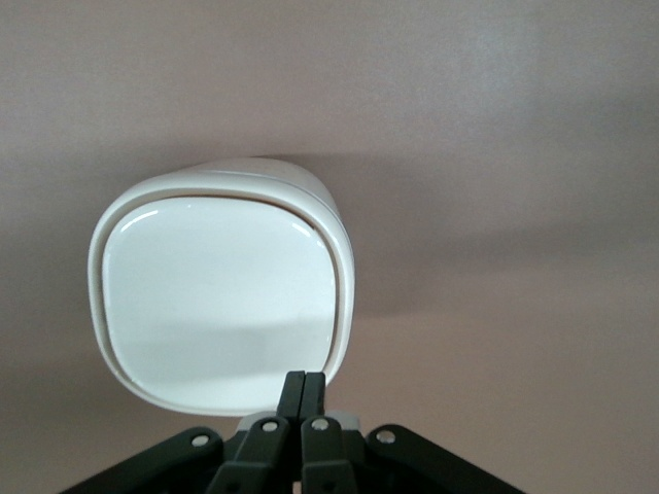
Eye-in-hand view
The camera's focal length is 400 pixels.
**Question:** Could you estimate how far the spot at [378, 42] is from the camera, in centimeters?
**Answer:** 28.3 centimeters

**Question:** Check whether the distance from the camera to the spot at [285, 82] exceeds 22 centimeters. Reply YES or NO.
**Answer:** YES

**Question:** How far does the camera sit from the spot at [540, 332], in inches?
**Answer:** 14.1 inches

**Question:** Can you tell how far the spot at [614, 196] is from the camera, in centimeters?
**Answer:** 32.0 centimeters

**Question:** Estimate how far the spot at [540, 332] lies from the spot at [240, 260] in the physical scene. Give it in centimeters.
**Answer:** 29.7 centimeters

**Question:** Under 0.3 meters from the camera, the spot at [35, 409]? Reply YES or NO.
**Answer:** NO

